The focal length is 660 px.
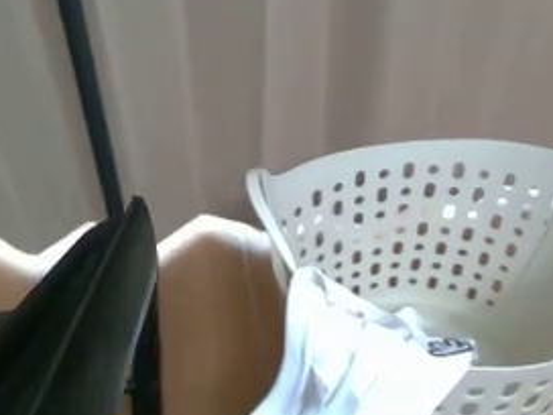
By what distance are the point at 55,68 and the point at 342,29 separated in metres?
0.43

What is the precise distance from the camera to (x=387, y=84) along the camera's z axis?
1.06 meters

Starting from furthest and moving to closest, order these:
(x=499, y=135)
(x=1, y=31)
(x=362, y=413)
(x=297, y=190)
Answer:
(x=499, y=135)
(x=1, y=31)
(x=297, y=190)
(x=362, y=413)

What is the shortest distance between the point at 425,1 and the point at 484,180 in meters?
0.29

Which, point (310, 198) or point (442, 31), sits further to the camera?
point (442, 31)

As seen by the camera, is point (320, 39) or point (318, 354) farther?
point (320, 39)

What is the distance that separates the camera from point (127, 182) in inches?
43.25

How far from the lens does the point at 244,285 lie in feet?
3.74

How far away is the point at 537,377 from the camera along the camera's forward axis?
59.2 centimetres

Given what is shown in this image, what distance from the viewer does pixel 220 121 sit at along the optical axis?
110.3cm

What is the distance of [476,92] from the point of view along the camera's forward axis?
43.82 inches

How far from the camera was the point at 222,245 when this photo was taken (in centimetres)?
122.6

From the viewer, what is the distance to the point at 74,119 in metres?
1.08

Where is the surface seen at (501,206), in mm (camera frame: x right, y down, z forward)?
(312, -1, 897)

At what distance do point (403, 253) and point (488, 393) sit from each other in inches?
14.95

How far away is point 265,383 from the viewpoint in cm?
96.9

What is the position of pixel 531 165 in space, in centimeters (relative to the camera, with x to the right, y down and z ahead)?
(33.8, -5.5, 85.4)

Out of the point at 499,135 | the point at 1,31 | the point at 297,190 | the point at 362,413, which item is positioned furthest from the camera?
the point at 499,135

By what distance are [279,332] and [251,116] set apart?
1.130 ft

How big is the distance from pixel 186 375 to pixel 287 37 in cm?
52.0

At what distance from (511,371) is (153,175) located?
710 millimetres

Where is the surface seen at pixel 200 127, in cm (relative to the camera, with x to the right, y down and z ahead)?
(-12.2, -13.0, 113.1)
